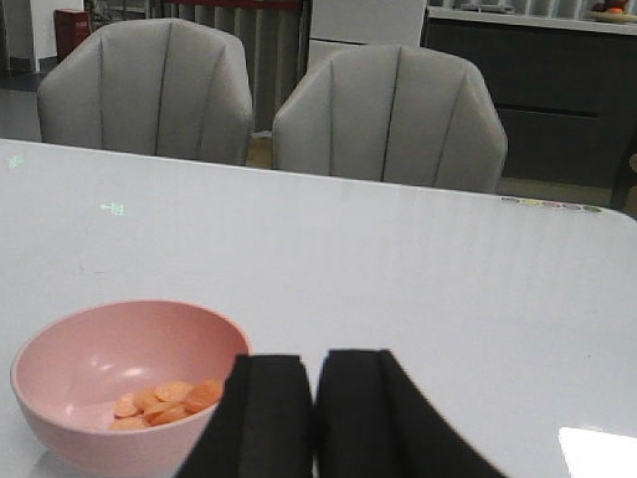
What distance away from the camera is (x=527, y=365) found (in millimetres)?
493

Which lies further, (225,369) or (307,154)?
(307,154)

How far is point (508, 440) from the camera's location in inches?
16.09

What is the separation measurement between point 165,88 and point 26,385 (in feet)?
3.89

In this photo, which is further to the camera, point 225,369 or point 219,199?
point 219,199

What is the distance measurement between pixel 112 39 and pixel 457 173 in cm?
83.4

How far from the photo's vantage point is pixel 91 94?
1.38 metres

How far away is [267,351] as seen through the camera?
473 millimetres

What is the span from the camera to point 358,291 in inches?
22.98

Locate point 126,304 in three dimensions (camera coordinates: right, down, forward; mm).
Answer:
(-129, 44, 408)

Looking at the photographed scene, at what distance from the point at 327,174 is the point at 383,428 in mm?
1256

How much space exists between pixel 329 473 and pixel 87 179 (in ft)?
2.62

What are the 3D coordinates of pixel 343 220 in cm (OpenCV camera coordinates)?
(3.1, -2.3, 75.3)

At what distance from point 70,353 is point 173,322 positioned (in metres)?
0.07

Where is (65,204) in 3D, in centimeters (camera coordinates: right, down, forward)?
(-30.2, -4.1, 72.2)

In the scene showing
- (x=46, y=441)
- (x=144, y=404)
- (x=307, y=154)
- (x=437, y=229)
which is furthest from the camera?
(x=307, y=154)

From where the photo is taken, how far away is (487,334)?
532 millimetres

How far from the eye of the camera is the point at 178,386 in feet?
1.31

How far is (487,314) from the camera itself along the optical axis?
1.854 ft

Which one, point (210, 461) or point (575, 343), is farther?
point (575, 343)

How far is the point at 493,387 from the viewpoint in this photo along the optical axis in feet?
1.51

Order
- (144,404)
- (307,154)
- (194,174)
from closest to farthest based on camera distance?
(144,404) < (194,174) < (307,154)

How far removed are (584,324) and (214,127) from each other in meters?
0.97
